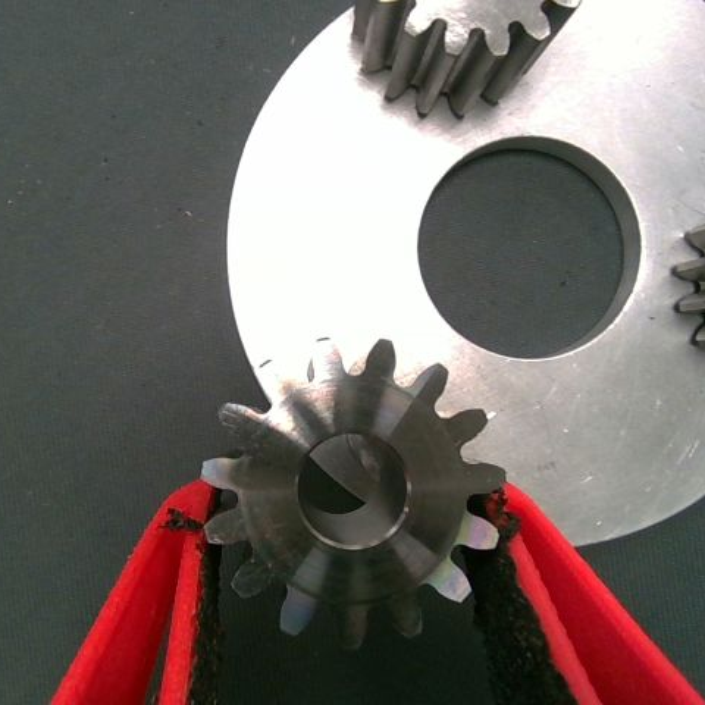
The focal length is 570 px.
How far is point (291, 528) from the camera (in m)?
0.076
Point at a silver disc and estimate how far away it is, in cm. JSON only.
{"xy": [617, 429], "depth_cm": 13.2}
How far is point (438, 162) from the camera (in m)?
0.133
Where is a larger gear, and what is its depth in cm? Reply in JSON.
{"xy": [360, 434], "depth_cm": 7.7}
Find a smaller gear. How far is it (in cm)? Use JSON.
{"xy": [464, 50], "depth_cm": 11.1}
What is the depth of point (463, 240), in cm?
13.8
